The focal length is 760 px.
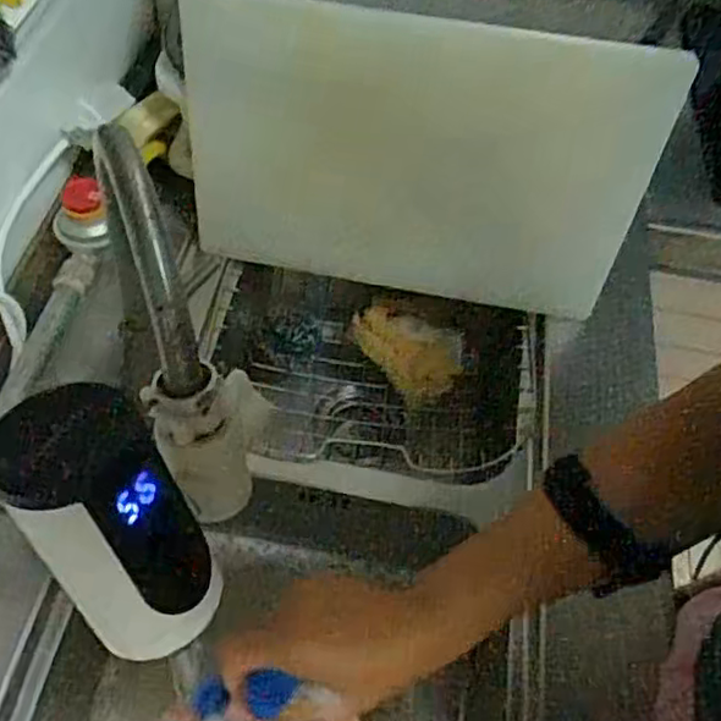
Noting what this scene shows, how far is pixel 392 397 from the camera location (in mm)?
815

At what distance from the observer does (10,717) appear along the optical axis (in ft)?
1.785

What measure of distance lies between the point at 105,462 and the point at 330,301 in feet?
1.739

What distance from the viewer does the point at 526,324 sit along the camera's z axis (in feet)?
2.521

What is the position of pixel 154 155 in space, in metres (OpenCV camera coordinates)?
(-0.206, -0.204, 0.750)

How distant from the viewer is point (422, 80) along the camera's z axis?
0.593 meters

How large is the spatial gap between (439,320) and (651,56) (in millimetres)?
327

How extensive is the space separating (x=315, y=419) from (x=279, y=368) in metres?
0.069

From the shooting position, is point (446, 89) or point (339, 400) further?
point (339, 400)

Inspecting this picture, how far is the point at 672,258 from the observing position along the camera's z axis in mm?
859

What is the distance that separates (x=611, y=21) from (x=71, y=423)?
0.554 meters

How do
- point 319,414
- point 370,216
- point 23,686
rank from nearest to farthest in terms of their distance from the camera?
point 23,686, point 370,216, point 319,414

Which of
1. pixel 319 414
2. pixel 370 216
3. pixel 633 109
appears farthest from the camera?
pixel 319 414

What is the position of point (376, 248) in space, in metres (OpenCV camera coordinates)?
(0.015, -0.107, 0.733)

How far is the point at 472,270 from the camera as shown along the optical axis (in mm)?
743

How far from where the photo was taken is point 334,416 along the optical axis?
2.705 ft

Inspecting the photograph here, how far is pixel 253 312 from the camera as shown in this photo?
2.642 feet

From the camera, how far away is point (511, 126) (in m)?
0.626

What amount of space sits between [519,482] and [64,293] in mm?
404

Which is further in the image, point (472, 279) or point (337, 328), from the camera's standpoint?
point (337, 328)

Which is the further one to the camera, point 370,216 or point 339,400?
point 339,400

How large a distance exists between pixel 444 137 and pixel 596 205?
0.156 meters

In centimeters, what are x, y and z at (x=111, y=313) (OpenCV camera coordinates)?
(-21.6, -4.1, 65.4)
